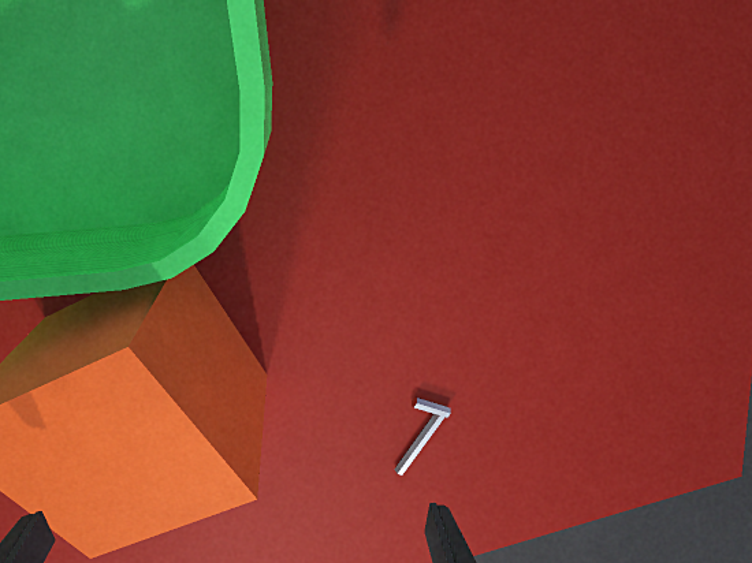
### For alignment with the block near (121,416), how much vertical motion in the tool frame does the gripper need (cm)? Reply in plain English.
About 1.8 centimeters up.

### For alignment with the spot at pixel (75,75), how much vertical motion in the tool frame does the gripper need (cm)? Reply in plain English.
About 8.5 centimeters up.

### For alignment with the spot at pixel (70,532), how much vertical motion in the tool frame does the gripper need (cm)? Reply in plain English.
About 2.2 centimeters down.

### Before grasping the hex key near (425,431), should you move the gripper right? Answer yes or no.
yes

